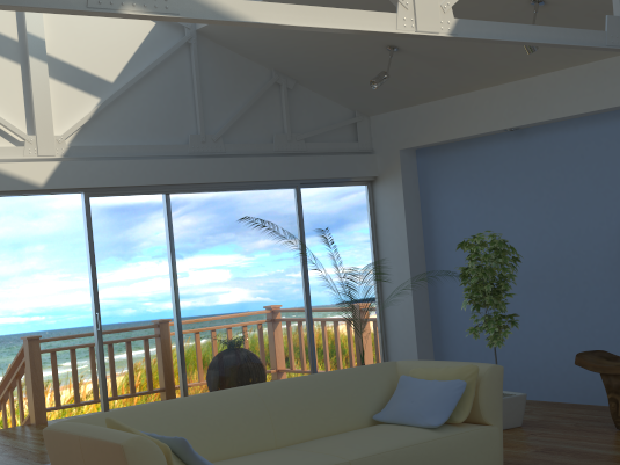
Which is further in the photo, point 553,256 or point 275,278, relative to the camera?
point 275,278

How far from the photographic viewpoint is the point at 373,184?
9495 millimetres

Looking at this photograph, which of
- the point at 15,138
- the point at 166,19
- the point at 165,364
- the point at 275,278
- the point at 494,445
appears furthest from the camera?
the point at 275,278

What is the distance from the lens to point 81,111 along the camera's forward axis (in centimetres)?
776

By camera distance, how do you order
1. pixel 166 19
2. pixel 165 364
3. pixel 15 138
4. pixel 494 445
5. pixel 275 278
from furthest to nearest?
pixel 275 278 → pixel 165 364 → pixel 15 138 → pixel 494 445 → pixel 166 19

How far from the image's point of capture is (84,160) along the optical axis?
774 cm

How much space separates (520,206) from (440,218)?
35.6 inches

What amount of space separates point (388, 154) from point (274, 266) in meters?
1.53

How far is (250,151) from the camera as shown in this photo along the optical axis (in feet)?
28.3

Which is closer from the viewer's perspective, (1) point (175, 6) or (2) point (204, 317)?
(1) point (175, 6)

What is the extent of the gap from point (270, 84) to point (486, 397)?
13.1 ft

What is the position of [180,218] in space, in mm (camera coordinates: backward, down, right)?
(-8192, -111, -1039)

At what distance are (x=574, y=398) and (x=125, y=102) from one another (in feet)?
13.8

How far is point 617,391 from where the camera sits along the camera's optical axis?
6919mm

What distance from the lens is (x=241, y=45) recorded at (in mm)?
8516

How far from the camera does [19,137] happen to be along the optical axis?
24.3ft

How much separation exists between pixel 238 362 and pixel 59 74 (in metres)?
2.70

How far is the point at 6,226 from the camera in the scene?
13.8m

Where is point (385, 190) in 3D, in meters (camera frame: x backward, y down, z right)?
(-9.38, -0.38, 0.68)

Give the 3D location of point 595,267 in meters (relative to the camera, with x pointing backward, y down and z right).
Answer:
(-7.89, 0.27, 2.16)

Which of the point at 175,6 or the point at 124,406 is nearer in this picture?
the point at 175,6

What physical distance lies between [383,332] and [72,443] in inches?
200

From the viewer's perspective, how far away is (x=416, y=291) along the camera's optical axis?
9217 mm
